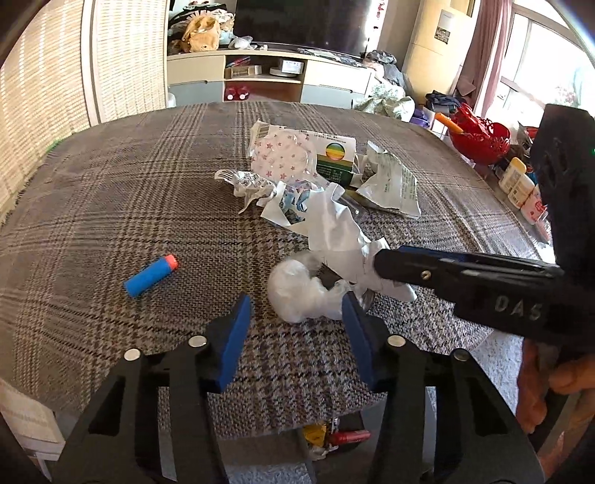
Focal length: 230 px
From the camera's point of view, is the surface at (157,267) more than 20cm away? no
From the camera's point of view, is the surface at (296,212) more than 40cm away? no
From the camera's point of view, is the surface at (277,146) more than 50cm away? no
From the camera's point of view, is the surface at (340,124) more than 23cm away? yes
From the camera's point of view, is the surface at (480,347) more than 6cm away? yes
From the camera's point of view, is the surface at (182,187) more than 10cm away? yes
